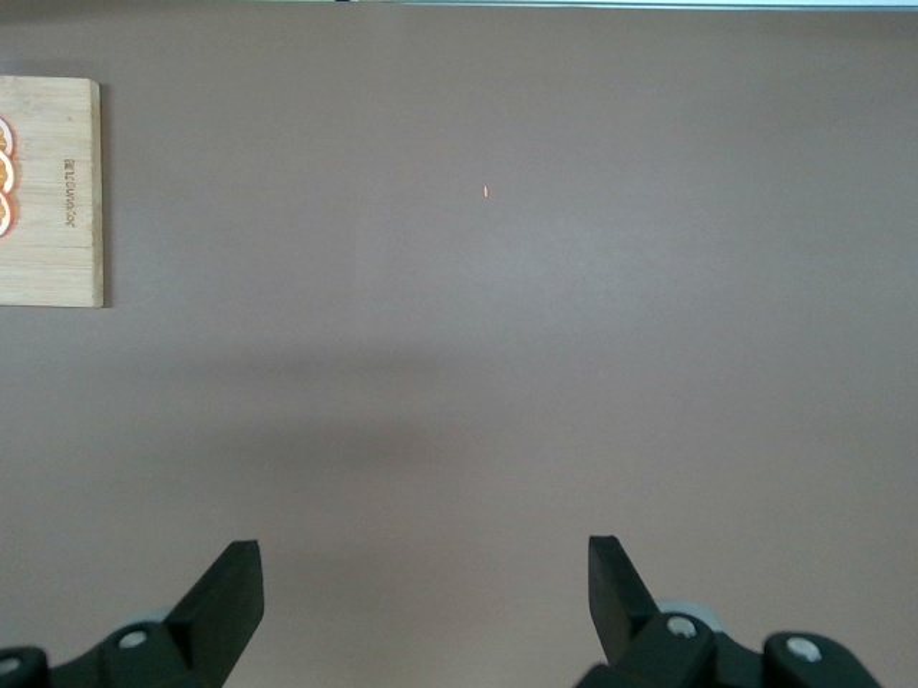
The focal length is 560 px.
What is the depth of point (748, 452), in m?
0.61
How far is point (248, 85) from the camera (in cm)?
58.7
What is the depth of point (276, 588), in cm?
62.9
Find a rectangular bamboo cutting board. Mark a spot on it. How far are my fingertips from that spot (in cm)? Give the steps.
Where the fingertips would meet: pixel (426, 548), depth ≈ 16.4 cm
Rectangular bamboo cutting board: pixel (49, 115), depth ≈ 57.8 cm
Forward = object depth − fingertip depth = 57.8 − 16.4 = 41.4 cm
Right of the fingertips ≈ -42.3 cm
Down from the fingertips ≈ -30.2 cm
Total distance = √(forward² + right² + down²) = √(41.4² + (-42.3)² + (-30.2)²) = 66.4 cm
